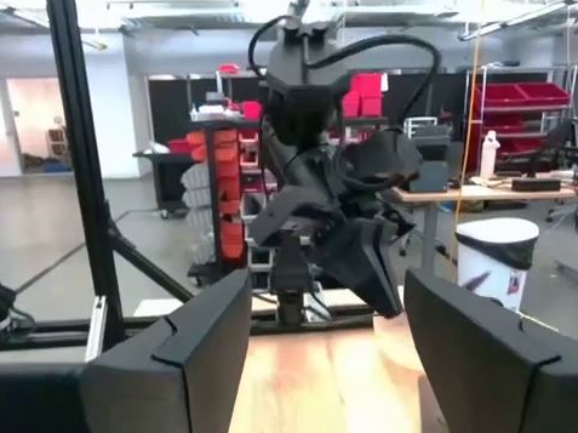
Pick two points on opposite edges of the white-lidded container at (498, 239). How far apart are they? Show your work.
Actual span ~ 38.3 cm
Edge pixels: (459, 250), (529, 267)
Span in pixels = sqrt((529 - 459)**2 + (267 - 250)**2) = 72 px
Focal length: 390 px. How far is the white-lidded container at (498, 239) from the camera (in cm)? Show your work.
Distance = focal length * actual span / span in pixels = 390 * 38.3 / 72 = 207.5 cm
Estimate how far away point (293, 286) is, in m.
0.795
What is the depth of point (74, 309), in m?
2.588
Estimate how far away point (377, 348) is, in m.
0.748
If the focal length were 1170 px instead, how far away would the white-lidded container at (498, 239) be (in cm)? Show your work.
Distance = focal length * actual span / span in pixels = 1170 * 38.3 / 72 = 622.4 cm
